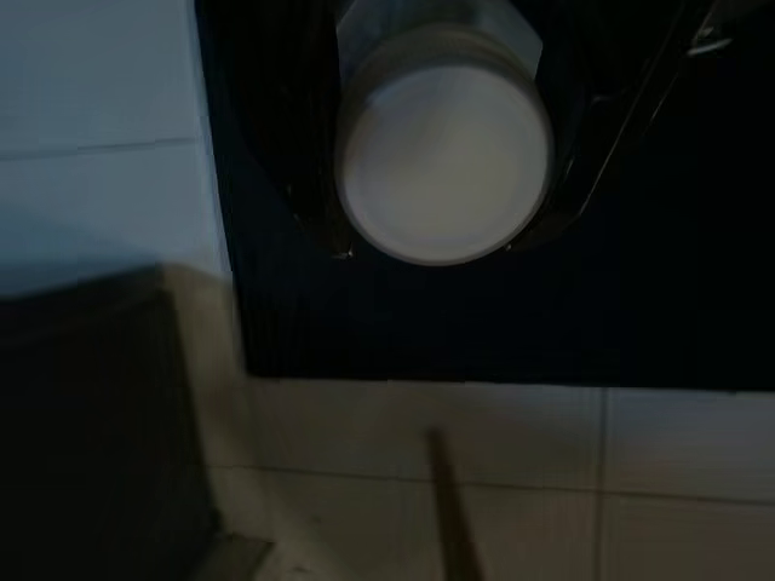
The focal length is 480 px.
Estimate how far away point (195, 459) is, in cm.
93.7
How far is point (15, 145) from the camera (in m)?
0.863
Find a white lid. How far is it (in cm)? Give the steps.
Pixel: (448, 150)
Opposite edges: (344, 148), (546, 179)
Apparent size = sqrt((546 - 344)**2 + (179 - 148)**2) = 204 px
True size ~ 3.4 cm
Depth = focal length * true size / apparent size = 480 * 3.4 / 204 = 8.0 cm
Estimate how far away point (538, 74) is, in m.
0.086
